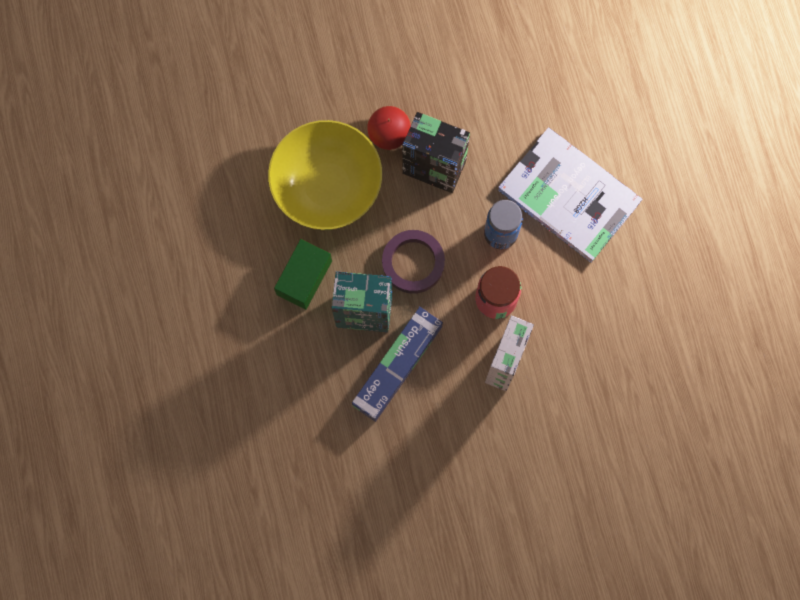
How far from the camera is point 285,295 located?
2.420 metres

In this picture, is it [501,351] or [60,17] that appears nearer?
[501,351]

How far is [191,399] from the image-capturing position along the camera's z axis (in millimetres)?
2427

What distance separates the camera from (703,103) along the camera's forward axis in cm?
253.8

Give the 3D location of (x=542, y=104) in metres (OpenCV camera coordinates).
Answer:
(0.256, -0.351, 2.539)

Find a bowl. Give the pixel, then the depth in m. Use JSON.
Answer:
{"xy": [325, 174], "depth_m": 2.508}

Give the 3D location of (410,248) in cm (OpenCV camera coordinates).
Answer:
(1.8, -9.0, 248.3)

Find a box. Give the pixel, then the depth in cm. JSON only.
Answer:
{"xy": [509, 353], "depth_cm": 227.0}

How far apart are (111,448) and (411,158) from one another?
711 mm

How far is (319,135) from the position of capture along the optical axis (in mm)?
2493

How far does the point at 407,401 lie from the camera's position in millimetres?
2425

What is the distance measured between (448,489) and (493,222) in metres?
0.458

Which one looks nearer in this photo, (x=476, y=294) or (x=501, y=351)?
(x=501, y=351)

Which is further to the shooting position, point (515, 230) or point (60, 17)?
point (60, 17)

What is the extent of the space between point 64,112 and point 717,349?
4.037 ft

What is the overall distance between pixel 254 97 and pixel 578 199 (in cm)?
60.8

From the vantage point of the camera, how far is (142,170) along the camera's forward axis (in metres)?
2.514

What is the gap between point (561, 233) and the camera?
2.465m

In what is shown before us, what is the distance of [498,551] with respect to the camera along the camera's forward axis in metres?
2.371
